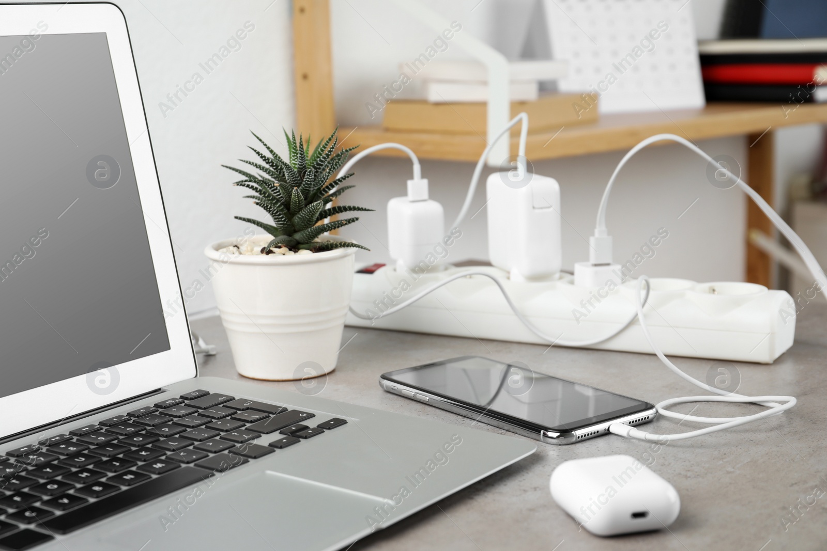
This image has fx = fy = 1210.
How far is the smartphone from where the picture was taken in metres? Roughly is fine.
0.62 metres
How far is the point at (24, 256) from where the picture was taken in metres? Roughly is fine.
0.58 metres
How far is the white ceramic flower pot from where the picture was taken in metres? Roughly is fine.
0.67 metres
How far is the keyboard key at pixel (126, 499) from where the picture was taken in metres? Roughly is fine.
0.50 metres
